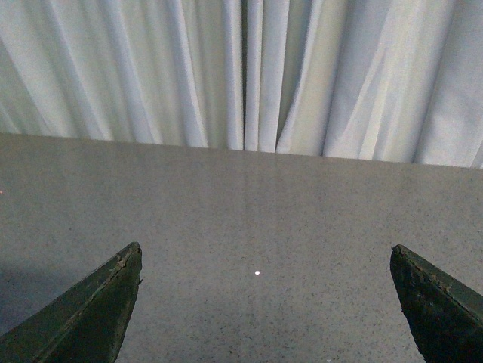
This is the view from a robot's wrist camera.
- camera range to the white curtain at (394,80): 53.2 cm
